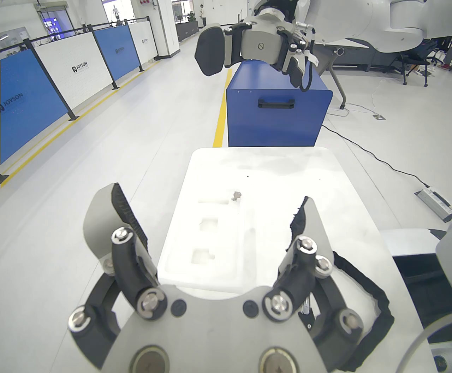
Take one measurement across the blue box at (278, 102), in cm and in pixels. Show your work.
Actual size ≈ 40.2 cm
Edges: (227, 103), (330, 102)
Size in pixels = √((330 - 227)² + (103 - 102)²) = 103 px
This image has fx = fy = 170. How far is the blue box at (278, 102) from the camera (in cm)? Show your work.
Depth = focal length × actual size / size in pixels = 170 × 40.2 / 103 = 66.3 cm
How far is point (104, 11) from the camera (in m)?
3.978
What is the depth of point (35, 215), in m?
1.356
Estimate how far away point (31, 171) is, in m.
1.821
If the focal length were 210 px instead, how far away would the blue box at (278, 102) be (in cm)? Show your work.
Depth = focal length × actual size / size in pixels = 210 × 40.2 / 103 = 82.0 cm
